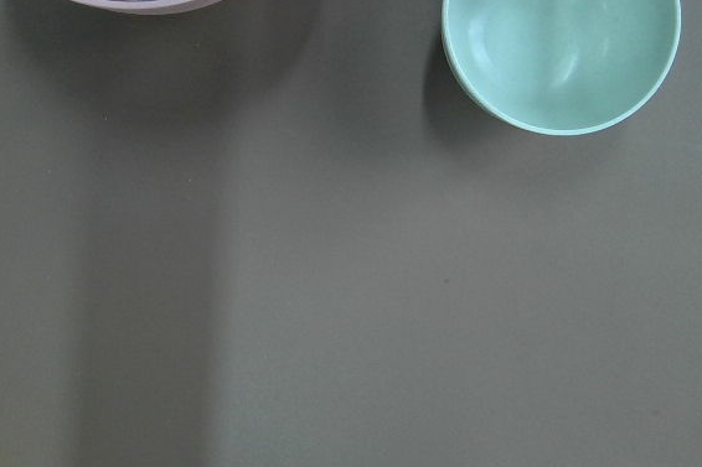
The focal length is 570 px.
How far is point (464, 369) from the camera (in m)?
0.37
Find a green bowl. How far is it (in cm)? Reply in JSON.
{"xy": [561, 15], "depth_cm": 36.9}
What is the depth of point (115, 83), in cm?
36.9
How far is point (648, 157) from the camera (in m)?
0.38
